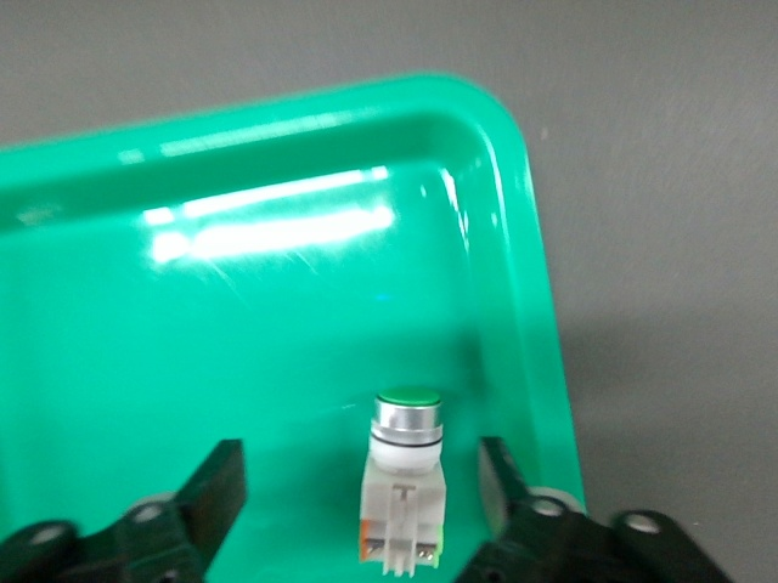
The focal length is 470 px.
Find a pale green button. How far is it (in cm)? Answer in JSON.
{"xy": [405, 480], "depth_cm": 17.2}
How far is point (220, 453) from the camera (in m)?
0.141
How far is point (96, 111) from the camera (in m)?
0.201
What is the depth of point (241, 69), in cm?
20.0
